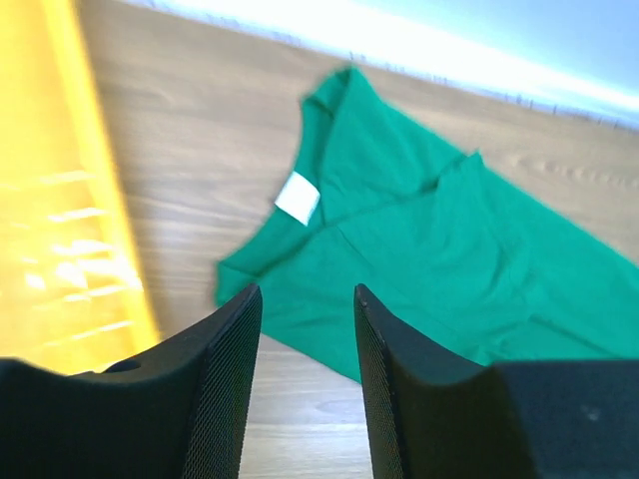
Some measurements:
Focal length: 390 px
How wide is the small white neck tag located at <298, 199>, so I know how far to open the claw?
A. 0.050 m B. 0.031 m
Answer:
B.
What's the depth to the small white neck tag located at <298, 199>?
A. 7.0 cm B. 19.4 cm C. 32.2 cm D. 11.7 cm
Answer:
C.
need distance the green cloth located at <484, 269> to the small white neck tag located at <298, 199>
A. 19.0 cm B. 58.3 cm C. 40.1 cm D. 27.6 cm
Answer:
A.
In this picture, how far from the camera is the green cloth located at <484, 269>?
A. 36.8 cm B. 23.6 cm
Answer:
A.
